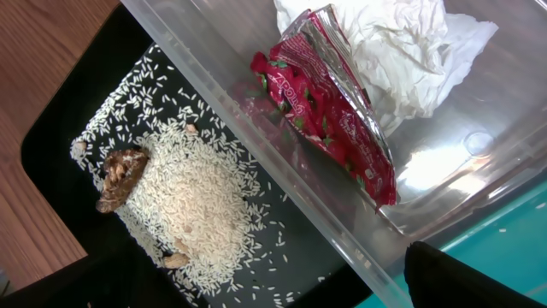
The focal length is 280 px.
1. between pixel (432, 186) and the red wrapper near (329, 111) which is further from camera
pixel (432, 186)
2. Quick one: pixel (397, 253) or the black tray near (94, 85), which is farther out from the camera?
black tray near (94, 85)
3. what is distance of pixel (18, 129) to the camera
Give it in centimeters. Leave out the unit.
29.7
4. Please determine whether pixel (427, 218) is closer to the camera than pixel (105, 137).
Yes.
5. Tell me the distance between the camera and pixel (220, 291). Give it in centimeters. Leave out the unit.
25.0
